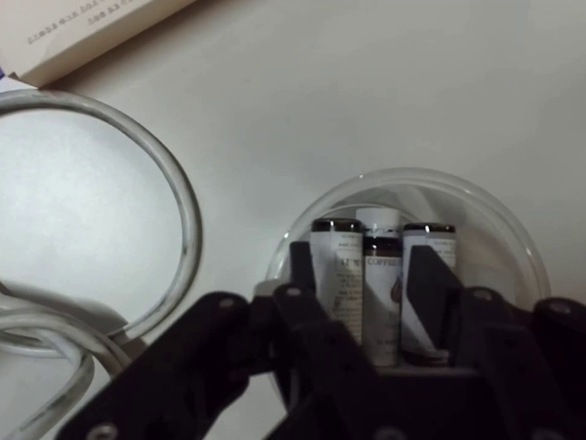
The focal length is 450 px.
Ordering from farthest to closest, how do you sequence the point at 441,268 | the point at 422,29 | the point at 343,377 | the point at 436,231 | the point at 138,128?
the point at 422,29 → the point at 138,128 → the point at 436,231 → the point at 441,268 → the point at 343,377

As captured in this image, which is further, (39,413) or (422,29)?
(422,29)

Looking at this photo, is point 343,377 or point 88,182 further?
point 88,182

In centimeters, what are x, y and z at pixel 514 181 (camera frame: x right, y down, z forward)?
(12.5, -2.2, 25.8)

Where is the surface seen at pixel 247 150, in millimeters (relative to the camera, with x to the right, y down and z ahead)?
(-25, -38, 241)

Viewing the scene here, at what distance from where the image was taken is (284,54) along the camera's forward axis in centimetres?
24.4

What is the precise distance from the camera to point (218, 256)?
0.784 feet

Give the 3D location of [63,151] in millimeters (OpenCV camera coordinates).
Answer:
(-120, -36, 231)

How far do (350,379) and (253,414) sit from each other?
17.8 centimetres

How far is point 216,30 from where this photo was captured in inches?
9.47

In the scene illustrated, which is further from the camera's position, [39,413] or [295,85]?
[295,85]

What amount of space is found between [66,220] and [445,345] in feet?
0.64

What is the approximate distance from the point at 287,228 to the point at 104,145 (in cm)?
10.6

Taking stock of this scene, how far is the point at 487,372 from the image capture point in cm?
9.1

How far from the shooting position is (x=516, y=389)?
8.2 cm

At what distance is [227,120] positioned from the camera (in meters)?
0.24

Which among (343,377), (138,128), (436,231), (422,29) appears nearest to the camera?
(343,377)

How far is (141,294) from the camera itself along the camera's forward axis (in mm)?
234

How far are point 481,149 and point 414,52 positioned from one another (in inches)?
2.61

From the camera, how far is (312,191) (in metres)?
0.24

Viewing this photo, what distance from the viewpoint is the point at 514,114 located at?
0.847ft

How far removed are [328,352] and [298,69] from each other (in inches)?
7.38

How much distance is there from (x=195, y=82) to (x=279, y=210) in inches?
3.22
